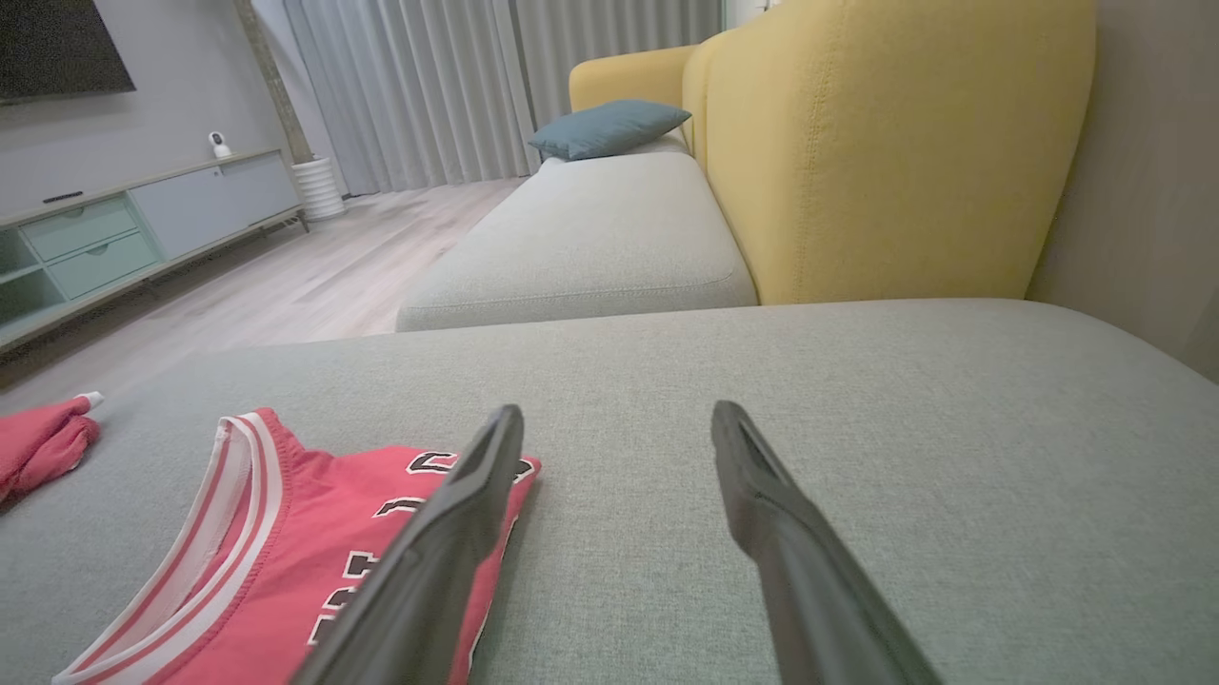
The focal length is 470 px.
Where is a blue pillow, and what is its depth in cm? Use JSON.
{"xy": [598, 131], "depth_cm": 160.1}
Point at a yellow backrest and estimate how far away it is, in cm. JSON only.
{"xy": [887, 139], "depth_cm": 48.0}
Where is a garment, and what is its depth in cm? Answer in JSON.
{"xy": [298, 517], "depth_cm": 25.9}
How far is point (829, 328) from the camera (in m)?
0.42
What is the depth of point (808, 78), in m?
0.50
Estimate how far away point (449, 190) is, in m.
3.51
